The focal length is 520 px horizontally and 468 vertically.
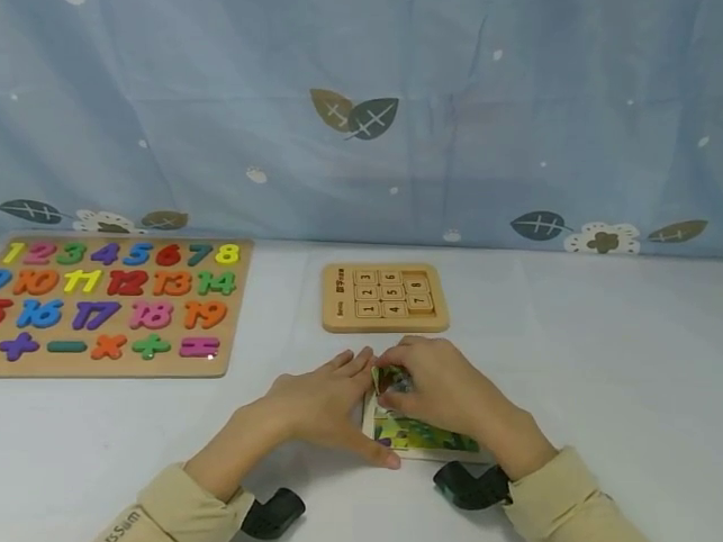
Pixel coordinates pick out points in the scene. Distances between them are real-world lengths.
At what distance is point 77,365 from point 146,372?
0.066 metres

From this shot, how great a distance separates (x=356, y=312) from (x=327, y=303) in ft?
0.115

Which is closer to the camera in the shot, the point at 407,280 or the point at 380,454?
the point at 380,454

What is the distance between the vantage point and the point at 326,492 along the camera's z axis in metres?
0.398

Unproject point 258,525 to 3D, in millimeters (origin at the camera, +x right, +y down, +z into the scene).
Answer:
(-70, 193, 345)

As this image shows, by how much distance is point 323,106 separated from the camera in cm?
53.7

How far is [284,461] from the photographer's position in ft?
1.357

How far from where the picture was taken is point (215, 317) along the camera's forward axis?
545mm

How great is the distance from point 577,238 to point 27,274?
0.659 m

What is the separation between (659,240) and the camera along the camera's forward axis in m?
0.651

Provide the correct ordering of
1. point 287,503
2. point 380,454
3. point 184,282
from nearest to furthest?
point 287,503, point 380,454, point 184,282

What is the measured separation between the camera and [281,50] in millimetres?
499

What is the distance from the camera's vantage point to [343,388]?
41.2 cm

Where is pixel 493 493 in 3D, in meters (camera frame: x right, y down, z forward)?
(0.095, 0.177, 0.366)

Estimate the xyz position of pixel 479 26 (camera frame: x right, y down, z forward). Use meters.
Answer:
(0.108, -0.247, 0.491)

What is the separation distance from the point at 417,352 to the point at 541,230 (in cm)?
32.7

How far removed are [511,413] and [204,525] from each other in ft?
0.737

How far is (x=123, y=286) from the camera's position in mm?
577

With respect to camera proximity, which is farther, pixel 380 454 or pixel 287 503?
pixel 380 454

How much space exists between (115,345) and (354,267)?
27.3cm

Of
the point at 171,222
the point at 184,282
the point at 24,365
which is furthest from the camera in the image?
the point at 171,222

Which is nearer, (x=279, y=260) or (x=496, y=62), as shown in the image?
(x=496, y=62)

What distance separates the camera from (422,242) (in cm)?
66.6
